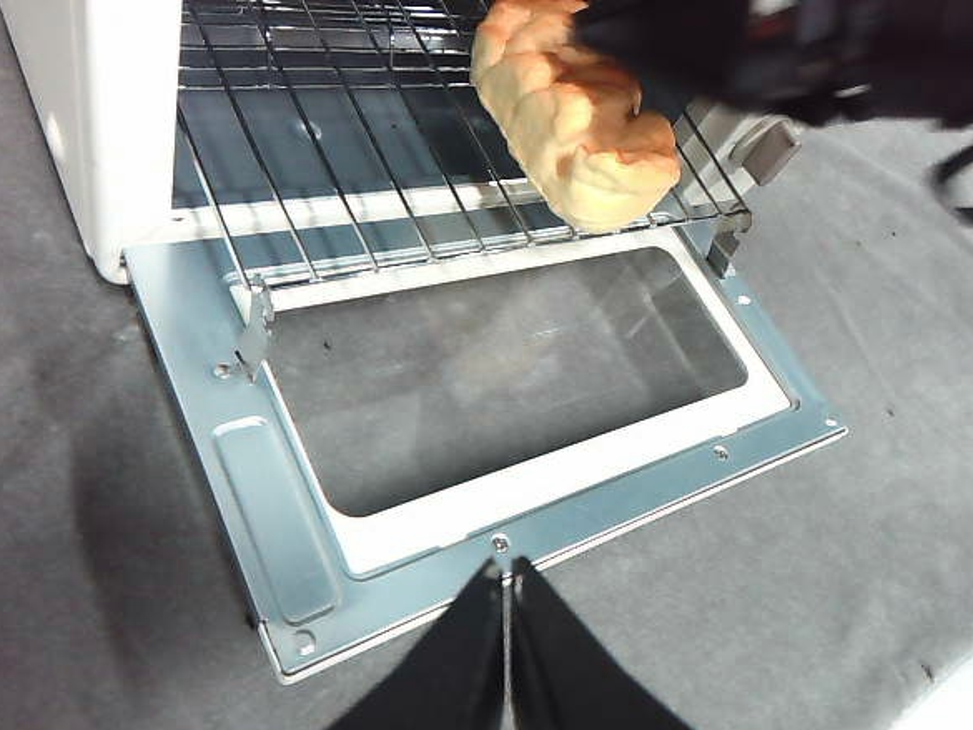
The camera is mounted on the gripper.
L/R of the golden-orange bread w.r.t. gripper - Right
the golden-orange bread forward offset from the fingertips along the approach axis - 0.190 meters
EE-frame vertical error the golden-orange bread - Up: 0.057 meters
